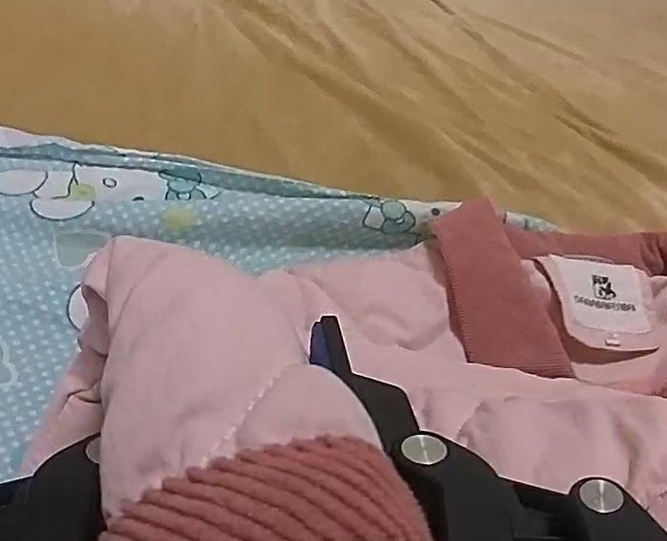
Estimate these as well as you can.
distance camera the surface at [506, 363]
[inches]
11.4in.
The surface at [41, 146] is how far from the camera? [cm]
34.9cm.
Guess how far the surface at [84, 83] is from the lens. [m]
0.419m.
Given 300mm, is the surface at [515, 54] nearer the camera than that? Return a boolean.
False
